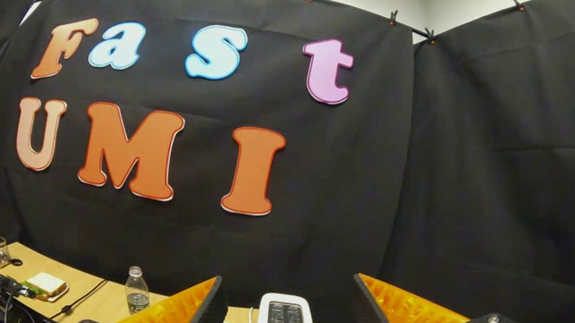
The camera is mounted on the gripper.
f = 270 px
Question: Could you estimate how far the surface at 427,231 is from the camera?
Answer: Roughly 0.748 meters.

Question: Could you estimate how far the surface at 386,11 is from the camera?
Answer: Roughly 1.336 meters.

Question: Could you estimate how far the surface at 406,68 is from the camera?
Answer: Roughly 0.866 meters.

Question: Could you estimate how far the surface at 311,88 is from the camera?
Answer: Roughly 0.801 meters.

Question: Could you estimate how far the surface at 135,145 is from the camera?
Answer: Roughly 0.698 meters.

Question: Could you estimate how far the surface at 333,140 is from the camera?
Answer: Roughly 0.810 meters.

